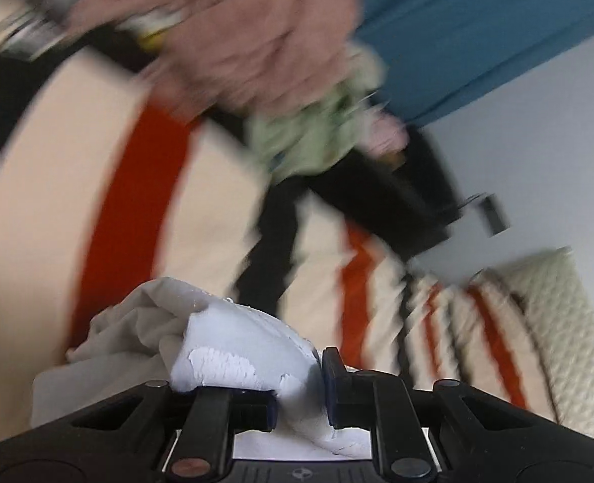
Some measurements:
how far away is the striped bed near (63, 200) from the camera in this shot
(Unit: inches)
12.0 inches
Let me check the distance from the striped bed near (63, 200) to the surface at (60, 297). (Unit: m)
0.095 meters
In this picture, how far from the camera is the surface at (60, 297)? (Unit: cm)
27.1 centimeters
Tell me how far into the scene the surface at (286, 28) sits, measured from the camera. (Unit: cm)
84.6 centimeters
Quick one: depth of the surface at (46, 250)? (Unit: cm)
27.5 centimeters
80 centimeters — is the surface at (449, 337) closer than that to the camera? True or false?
false
